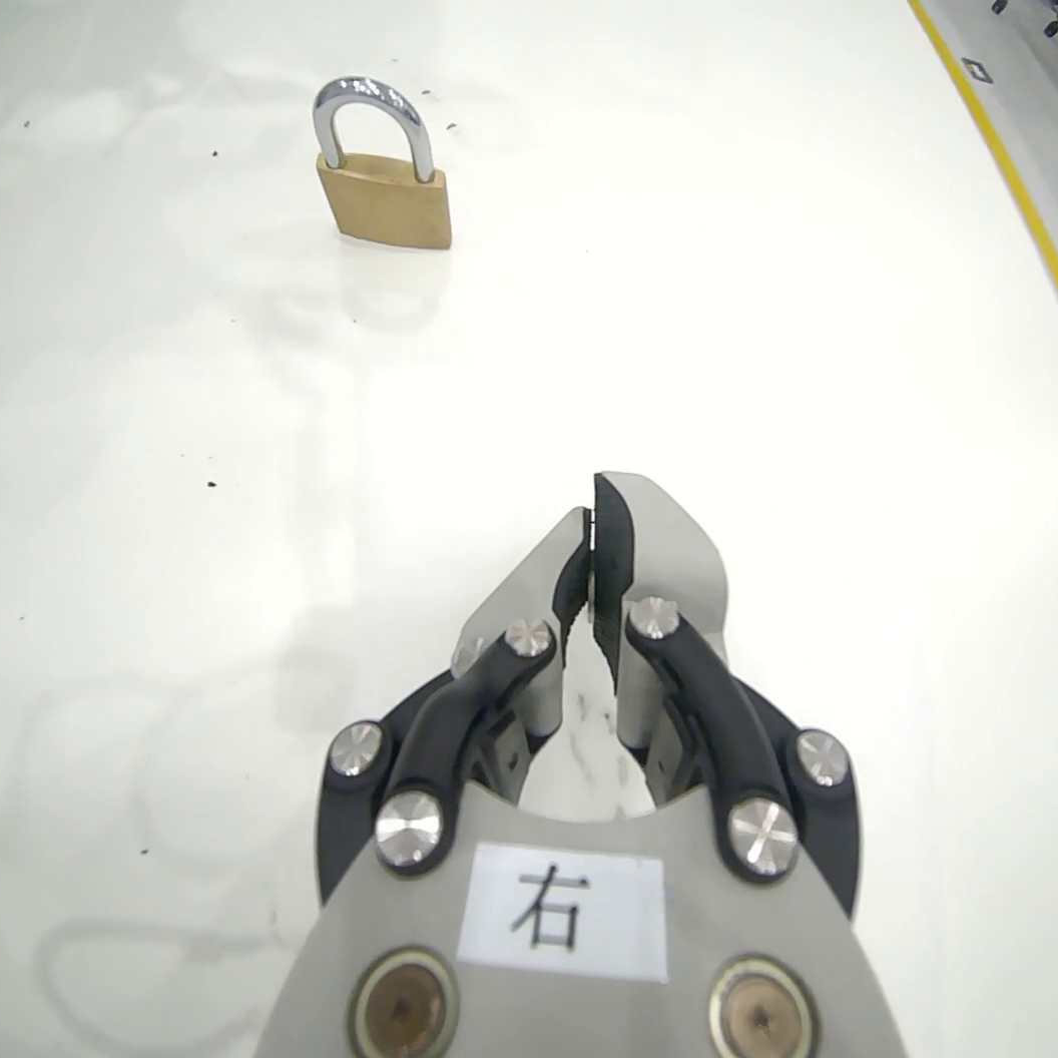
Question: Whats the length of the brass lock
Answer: about 6.0 centimeters

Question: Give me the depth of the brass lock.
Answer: about 17.8 centimeters

